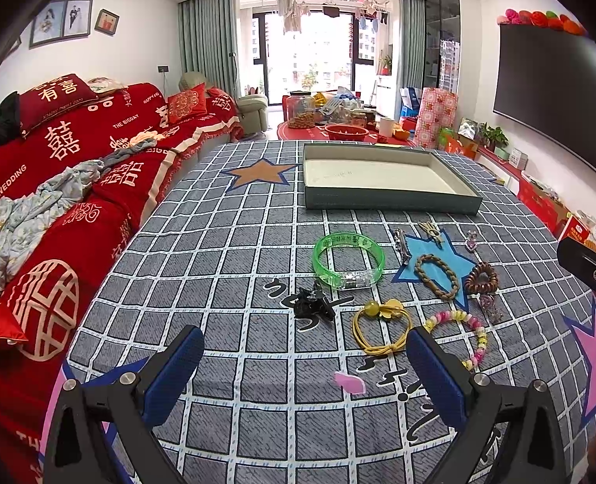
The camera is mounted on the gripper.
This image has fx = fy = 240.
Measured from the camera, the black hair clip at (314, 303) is 8 in away.
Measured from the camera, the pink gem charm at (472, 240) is 10 in away.
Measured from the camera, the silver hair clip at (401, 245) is 10 in away.
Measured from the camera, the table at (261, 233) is 12 in away.
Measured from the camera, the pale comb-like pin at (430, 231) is 11 in away.
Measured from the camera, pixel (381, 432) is 5 in away.
